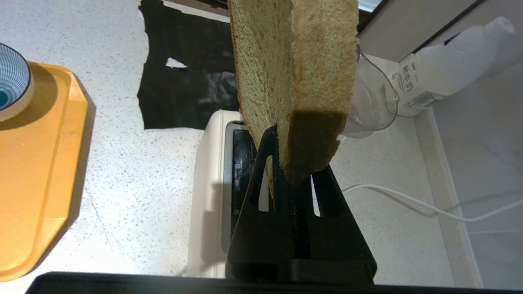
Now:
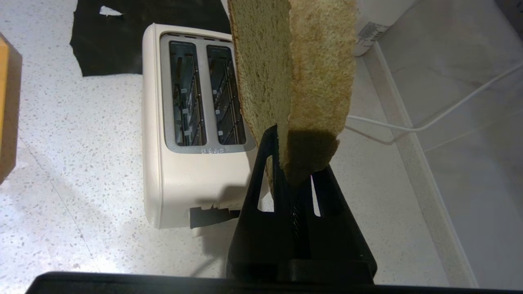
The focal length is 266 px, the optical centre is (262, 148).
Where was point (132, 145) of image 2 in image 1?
[180, 203]
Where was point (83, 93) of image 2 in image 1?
[143, 146]
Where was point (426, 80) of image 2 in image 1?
[481, 159]
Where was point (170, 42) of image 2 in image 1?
[234, 130]
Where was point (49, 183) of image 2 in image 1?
[104, 235]
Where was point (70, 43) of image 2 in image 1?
[137, 95]
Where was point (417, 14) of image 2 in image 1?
[480, 89]
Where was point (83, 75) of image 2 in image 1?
[145, 127]
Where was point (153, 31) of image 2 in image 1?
[219, 121]
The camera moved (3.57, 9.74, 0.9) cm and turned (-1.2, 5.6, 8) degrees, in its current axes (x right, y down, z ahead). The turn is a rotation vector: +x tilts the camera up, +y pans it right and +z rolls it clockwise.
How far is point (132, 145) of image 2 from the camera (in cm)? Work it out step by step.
Same point in image 1: (180, 203)
Lens distortion: small
Corrected for the turn = (180, 203) rotated by (1.2, -5.6, -8) degrees = (160, 212)
Shift in y = 212 - 145 = 67 px
Pixels from centre = 212 - 148 = 64 px
Depth = (focal length × move down - pixels from centre × move ahead) / shift = (266 × 9.74 - 64 × 0.9) / 67 = (2590.84 - 57.6) / 67 = 2533.24 / 67 = 37.8 cm
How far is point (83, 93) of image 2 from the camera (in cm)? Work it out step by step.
Same point in image 1: (143, 146)
Lens distortion: small
Corrected for the turn = (143, 146) rotated by (1.2, -5.6, -8) degrees = (111, 159)
Shift in y = 159 - 93 = 66 px
Pixels from centre = 159 - 148 = 11 px
Depth = (focal length × move down - pixels from centre × move ahead) / shift = (266 × 9.74 - 11 × 0.9) / 66 = (2590.84 - 9.9) / 66 = 2580.94 / 66 = 39.1 cm
